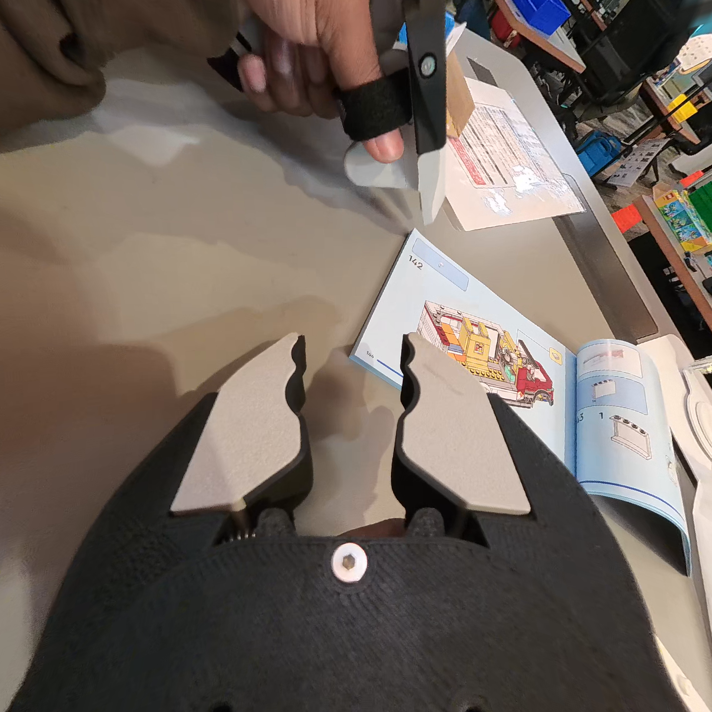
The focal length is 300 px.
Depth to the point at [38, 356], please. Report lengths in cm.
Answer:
11
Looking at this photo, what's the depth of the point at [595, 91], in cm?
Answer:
276
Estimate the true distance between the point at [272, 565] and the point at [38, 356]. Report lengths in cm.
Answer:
13
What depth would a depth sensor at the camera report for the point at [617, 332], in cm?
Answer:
34
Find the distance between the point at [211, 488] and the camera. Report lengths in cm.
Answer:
7
